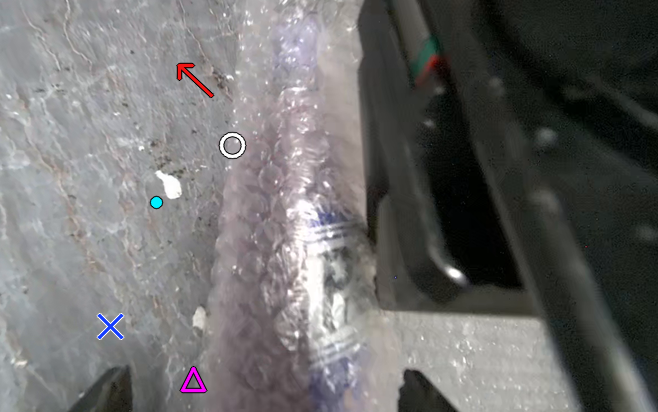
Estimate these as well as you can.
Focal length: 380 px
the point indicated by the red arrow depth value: 158mm.
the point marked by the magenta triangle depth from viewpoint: 141mm.
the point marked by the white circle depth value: 168mm.
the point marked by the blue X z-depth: 125mm.
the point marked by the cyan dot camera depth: 142mm.
